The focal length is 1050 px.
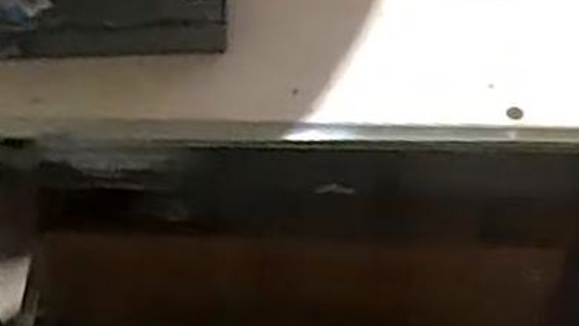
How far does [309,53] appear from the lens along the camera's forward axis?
66.8 cm

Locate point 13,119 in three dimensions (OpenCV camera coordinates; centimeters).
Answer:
(-16.3, -2.6, 61.4)

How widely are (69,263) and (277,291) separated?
187 millimetres

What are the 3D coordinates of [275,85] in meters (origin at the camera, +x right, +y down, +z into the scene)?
(-0.009, -0.047, 0.640)

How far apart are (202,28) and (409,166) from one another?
0.150 m

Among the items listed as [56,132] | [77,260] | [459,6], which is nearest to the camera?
[56,132]

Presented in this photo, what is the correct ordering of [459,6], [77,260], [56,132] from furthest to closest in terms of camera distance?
[77,260]
[459,6]
[56,132]

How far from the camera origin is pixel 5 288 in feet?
4.211

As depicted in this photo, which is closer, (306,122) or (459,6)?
(306,122)

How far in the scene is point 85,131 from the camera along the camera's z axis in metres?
0.621

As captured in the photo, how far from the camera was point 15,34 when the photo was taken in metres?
0.632

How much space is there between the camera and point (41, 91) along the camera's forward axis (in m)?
0.622

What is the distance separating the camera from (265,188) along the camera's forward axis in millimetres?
675

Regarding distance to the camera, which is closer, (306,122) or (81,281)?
(306,122)

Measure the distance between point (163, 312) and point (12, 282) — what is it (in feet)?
1.266

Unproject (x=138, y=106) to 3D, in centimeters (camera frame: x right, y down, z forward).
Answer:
(-8.9, -3.3, 61.5)

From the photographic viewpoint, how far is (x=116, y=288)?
943mm

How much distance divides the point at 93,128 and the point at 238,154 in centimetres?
8.9

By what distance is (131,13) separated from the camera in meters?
0.631

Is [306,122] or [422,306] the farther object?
[422,306]

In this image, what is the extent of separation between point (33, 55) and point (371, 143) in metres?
0.212

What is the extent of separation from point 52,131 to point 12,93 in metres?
0.034

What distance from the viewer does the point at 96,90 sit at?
621 millimetres
